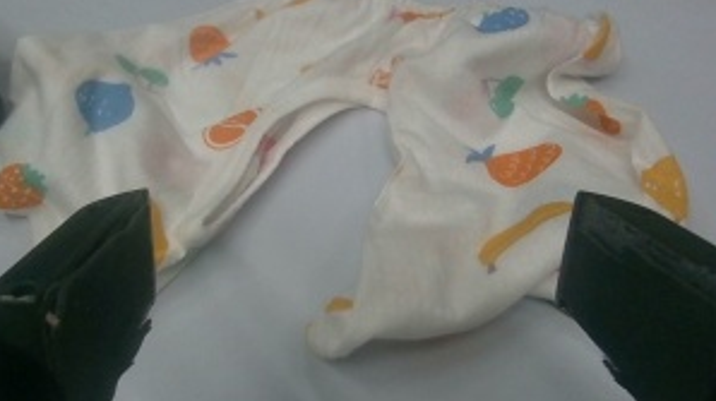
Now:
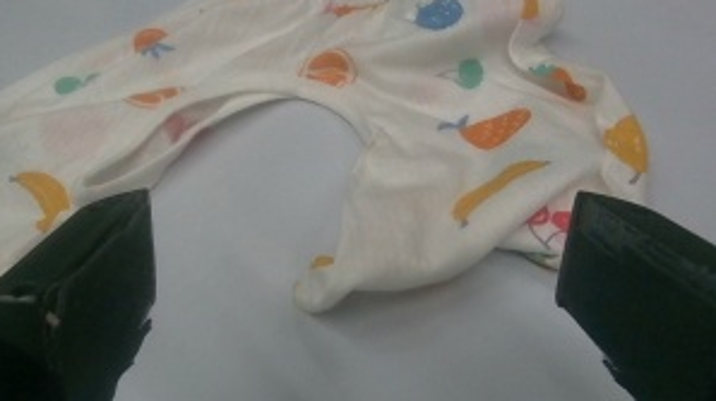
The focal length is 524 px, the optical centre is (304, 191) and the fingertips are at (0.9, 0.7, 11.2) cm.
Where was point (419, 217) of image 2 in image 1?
[444, 260]
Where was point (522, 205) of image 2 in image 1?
[553, 250]
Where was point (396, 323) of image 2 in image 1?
[415, 373]
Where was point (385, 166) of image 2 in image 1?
[410, 201]
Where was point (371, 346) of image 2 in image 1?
[388, 399]
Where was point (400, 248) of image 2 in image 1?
[423, 294]
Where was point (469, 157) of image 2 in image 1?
[497, 194]
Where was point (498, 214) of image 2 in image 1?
[528, 260]
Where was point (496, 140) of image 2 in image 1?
[523, 176]
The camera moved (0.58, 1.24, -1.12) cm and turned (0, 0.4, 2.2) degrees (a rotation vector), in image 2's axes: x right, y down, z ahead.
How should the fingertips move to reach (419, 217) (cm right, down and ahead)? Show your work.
In image 1: (444, 260)
Lens distortion: small
Without the rotation = (444, 260) rotated by (0, -0.4, -2.2) degrees = (443, 255)
Parallax in y = 255 − 217 = 38 px
Pixels from centre = 255 − 191 = 64 px
Depth = (focal length × move down − pixels from centre × move ahead) / parallax = (524 × 1.24 − 64 × (-1.12)) / 38 = (649.76 − (-71.68)) / 38 = 721.44 / 38 = 19.0 cm
Right of the camera = (x − centre x) × depth / focal length = (419 − 304) × 19.0 / 524 = 4.2 cm
Down from the camera = (y − centre y) × depth / focal length = (217 − 191) × 19.0 / 524 = 0.9 cm
From the fingertips = (right, down, depth) − fingertips = (4.2, 0.9, 19.0) − (0.9, 0.7, 11.2) = (3.3, 0.2, 7.8) cm
Between the fingers? no
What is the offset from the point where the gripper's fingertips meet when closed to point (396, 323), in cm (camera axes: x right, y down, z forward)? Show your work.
In image 1: (415, 373)
Lens distortion: small
Without the rotation = (415, 373) rotated by (0, -0.4, -2.2) degrees = (418, 368)
Parallax in y = 368 − 323 = 45 px
Pixels from centre = 368 − 191 = 177 px
Depth = (focal length × move down − pixels from centre × move ahead) / parallax = (524 × 1.24 − 177 × (-1.12)) / 45 = (649.76 − (-198.24)) / 45 = 848 / 45 = 18.8 cm
Right of the camera = (x − centre x) × depth / focal length = (396 − 304) × 18.8 / 524 = 3.3 cm
Down from the camera = (y − centre y) × depth / focal length = (323 − 191) × 18.8 / 524 = 4.7 cm
From the fingertips = (right, down, depth) − fingertips = (3.3, 4.7, 18.8) − (0.9, 0.7, 11.2) = (2.4, 4.0, 7.6) cm
Between the fingers? no
